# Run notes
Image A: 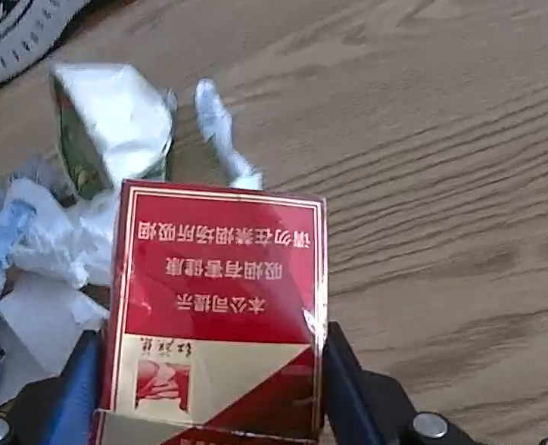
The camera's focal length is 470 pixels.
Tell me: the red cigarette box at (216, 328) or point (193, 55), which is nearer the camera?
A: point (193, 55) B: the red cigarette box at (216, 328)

B: the red cigarette box at (216, 328)

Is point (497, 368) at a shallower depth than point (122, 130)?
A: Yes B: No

A: Yes

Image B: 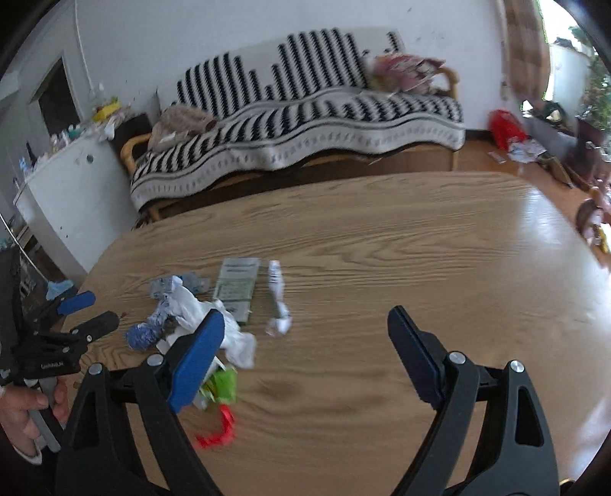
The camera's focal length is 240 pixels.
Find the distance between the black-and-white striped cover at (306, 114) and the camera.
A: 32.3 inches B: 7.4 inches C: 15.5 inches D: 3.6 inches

A: 32.3 inches

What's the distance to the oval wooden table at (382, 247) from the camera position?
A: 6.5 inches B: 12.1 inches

B: 12.1 inches

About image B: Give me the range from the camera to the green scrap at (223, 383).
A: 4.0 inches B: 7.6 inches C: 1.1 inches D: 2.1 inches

B: 7.6 inches

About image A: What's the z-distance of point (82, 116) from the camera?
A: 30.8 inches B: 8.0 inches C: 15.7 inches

B: 8.0 inches

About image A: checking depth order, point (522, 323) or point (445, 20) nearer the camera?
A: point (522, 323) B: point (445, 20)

A: point (522, 323)

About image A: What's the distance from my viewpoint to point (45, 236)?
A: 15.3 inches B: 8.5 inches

B: 8.5 inches

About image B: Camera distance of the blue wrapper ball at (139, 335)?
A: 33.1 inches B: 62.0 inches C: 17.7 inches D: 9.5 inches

D: 9.5 inches

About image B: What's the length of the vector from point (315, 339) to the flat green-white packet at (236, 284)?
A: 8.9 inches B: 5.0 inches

B: 5.0 inches

